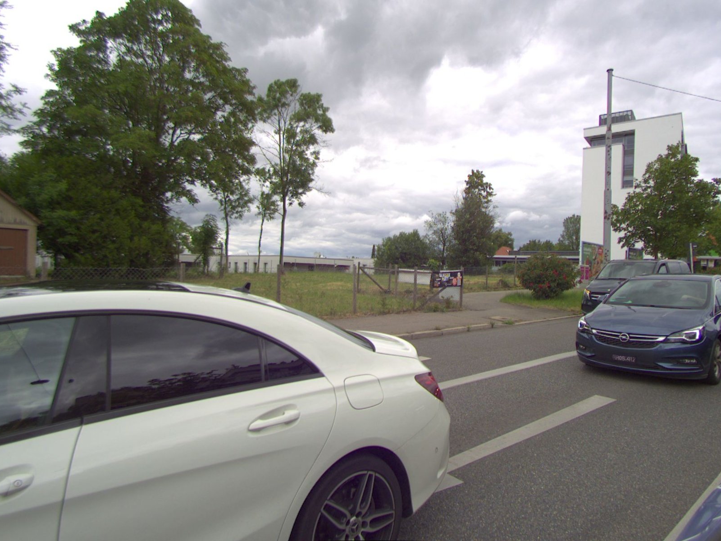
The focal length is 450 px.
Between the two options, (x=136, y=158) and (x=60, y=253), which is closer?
(x=60, y=253)

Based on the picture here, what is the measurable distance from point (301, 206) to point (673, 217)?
23346 mm

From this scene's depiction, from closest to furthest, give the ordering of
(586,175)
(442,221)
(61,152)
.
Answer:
(61,152)
(442,221)
(586,175)

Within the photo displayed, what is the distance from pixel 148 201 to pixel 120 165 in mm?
2290

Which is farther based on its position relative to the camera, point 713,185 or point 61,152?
point 713,185

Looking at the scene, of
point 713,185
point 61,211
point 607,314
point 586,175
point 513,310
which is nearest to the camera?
point 607,314

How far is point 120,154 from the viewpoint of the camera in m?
21.8

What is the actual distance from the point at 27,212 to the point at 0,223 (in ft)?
3.49

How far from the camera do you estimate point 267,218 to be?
4132 cm

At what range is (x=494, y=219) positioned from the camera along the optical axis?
57.8 meters

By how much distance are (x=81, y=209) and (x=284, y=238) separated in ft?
47.1

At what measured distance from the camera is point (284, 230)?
110ft

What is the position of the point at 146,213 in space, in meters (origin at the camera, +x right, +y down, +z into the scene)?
(-11.25, -2.87, 23.87)

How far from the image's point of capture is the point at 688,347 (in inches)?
219

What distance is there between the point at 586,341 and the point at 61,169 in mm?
22940

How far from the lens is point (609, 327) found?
6226mm

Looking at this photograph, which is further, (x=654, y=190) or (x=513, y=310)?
(x=654, y=190)

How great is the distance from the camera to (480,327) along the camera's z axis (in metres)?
11.0

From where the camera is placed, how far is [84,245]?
21.1m

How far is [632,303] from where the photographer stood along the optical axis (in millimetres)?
6644

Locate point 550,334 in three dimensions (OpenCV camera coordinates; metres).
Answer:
(4.35, 1.40, 10.09)

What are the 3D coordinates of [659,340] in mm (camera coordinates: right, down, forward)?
(3906, 877, 5734)

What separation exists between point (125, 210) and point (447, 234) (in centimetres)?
4425
